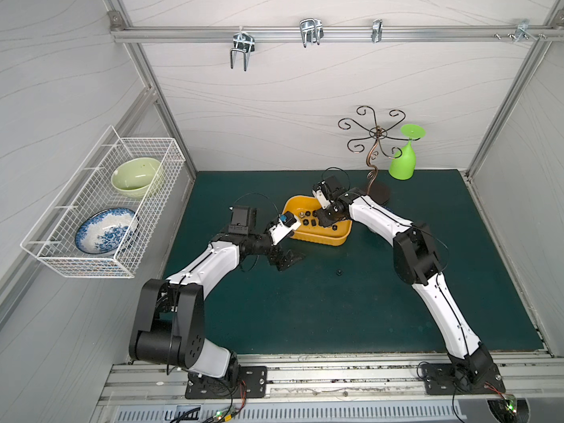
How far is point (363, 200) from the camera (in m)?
0.764
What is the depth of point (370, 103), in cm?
98.6
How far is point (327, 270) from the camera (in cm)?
97.3
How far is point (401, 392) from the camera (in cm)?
74.4
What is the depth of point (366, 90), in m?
0.967
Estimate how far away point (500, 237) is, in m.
1.087
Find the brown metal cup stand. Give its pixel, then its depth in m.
(378, 134), 0.903 m
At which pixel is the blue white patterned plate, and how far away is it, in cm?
(109, 231), 65.5 cm
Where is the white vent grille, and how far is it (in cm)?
(398, 410), 71.4 cm
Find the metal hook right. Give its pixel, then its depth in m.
(523, 30), 0.780 m
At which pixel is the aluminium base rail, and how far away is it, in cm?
(294, 379), 76.4 cm
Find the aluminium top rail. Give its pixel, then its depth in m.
(118, 33), 0.782 m
